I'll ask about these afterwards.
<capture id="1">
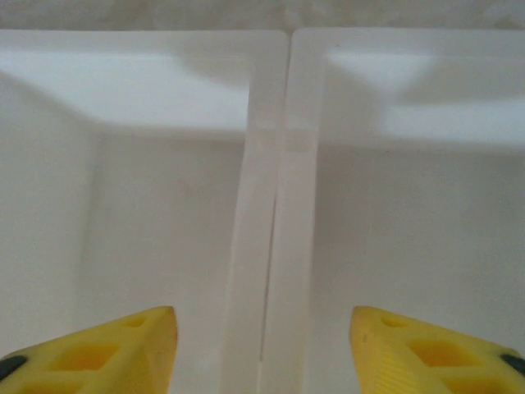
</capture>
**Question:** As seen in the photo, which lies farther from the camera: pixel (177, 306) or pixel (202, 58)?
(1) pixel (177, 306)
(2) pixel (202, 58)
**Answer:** (1) pixel (177, 306)

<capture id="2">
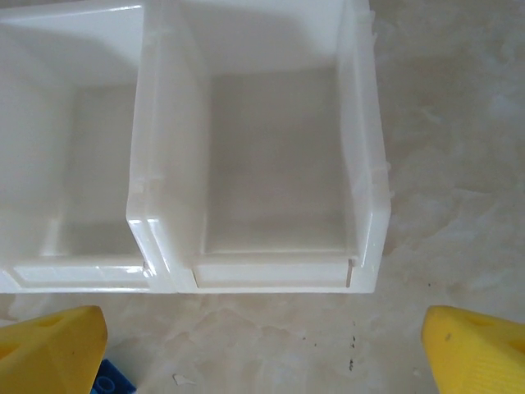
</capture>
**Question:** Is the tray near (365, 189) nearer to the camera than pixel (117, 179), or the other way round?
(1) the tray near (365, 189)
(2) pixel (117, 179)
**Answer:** (1) the tray near (365, 189)

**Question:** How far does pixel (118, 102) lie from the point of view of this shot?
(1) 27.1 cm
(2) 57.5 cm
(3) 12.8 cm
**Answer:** (1) 27.1 cm

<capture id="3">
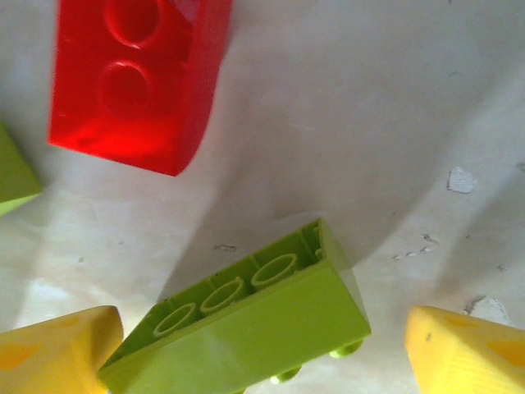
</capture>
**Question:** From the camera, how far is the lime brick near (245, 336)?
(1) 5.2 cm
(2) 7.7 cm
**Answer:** (2) 7.7 cm

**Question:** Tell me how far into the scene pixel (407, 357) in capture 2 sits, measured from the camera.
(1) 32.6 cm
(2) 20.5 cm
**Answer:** (2) 20.5 cm

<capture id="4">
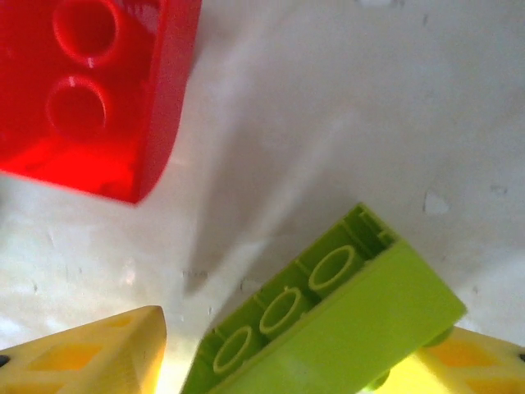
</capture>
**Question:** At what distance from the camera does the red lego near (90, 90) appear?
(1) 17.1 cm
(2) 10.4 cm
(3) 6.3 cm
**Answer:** (3) 6.3 cm

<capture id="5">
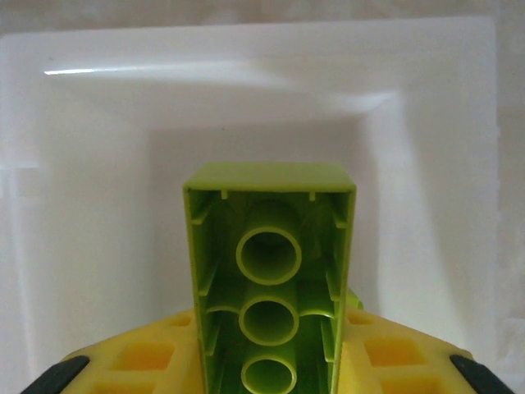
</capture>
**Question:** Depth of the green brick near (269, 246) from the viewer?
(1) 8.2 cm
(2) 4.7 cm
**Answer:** (1) 8.2 cm

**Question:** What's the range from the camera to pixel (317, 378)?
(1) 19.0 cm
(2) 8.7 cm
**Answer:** (2) 8.7 cm

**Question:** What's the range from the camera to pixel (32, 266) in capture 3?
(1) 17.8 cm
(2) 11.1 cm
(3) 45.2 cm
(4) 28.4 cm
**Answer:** (2) 11.1 cm

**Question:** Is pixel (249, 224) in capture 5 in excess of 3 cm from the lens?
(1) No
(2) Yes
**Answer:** (2) Yes

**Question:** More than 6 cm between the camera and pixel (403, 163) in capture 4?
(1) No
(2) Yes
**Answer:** (2) Yes

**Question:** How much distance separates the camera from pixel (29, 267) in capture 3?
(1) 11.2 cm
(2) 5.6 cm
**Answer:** (1) 11.2 cm

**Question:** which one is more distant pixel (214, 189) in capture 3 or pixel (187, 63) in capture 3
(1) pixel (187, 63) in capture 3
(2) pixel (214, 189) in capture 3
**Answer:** (2) pixel (214, 189) in capture 3

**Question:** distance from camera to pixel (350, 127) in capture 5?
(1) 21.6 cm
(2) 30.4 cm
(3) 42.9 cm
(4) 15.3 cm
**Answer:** (4) 15.3 cm

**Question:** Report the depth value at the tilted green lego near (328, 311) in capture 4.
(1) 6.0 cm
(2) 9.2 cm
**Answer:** (1) 6.0 cm

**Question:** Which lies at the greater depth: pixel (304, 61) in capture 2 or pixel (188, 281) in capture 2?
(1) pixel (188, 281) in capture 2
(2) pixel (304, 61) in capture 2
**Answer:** (2) pixel (304, 61) in capture 2

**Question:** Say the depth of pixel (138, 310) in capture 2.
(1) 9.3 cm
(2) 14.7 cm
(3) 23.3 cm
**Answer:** (3) 23.3 cm

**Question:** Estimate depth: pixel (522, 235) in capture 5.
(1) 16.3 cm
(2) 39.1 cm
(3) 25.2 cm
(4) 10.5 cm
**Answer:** (1) 16.3 cm

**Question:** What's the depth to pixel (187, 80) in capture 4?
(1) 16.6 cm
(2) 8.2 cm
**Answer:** (2) 8.2 cm

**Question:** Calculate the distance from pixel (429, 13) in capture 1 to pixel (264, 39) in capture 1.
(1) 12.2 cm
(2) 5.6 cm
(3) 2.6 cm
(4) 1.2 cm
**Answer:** (1) 12.2 cm

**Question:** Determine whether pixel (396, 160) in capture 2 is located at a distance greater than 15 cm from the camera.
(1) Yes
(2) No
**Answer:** (1) Yes

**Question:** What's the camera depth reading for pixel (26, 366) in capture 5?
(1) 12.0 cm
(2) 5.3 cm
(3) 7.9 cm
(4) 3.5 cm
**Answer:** (3) 7.9 cm

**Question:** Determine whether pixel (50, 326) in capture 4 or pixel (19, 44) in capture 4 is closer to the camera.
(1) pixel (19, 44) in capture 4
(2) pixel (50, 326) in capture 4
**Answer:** (1) pixel (19, 44) in capture 4

